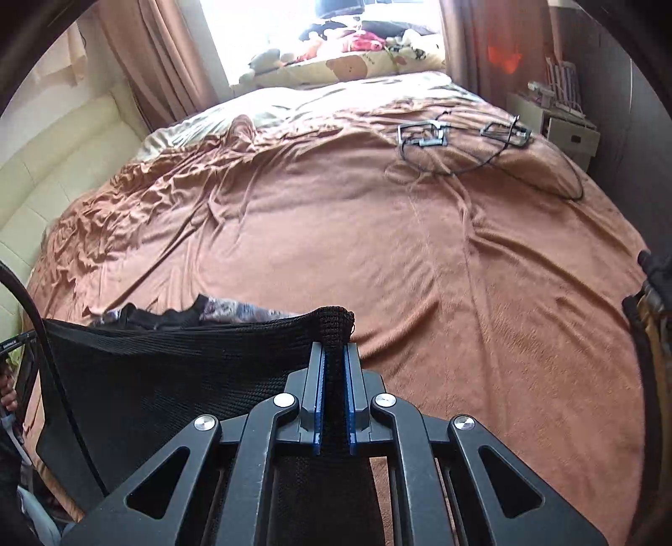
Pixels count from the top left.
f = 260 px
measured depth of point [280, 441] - 6.6 centimetres
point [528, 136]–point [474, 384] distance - 44.5 centimetres
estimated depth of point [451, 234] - 27.9 centimetres
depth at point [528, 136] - 32.2 centimetres
